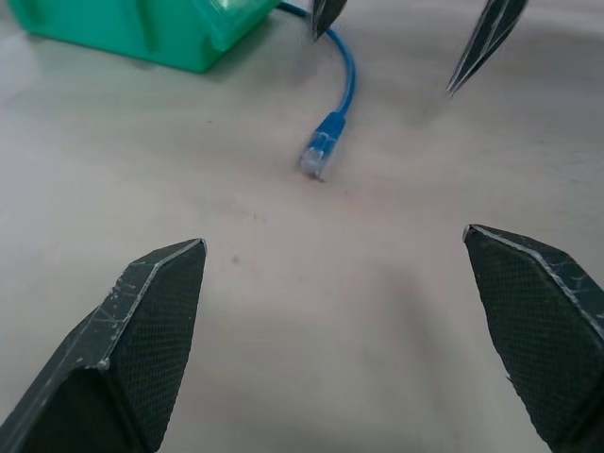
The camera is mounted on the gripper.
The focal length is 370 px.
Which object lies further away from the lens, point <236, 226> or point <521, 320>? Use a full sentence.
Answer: Ranking point <236, 226> and point <521, 320> by depth, the farther comes out as point <236, 226>.
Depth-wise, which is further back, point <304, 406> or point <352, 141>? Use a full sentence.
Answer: Given point <304, 406> and point <352, 141>, the farther one from the lens is point <352, 141>.
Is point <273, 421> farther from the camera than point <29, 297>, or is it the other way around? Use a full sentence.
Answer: Comparing how far point <273, 421> and point <29, 297> are from the camera, the farther is point <29, 297>.
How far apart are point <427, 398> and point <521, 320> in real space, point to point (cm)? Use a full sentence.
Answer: The distance from point <427, 398> to point <521, 320> is 3.7 cm.
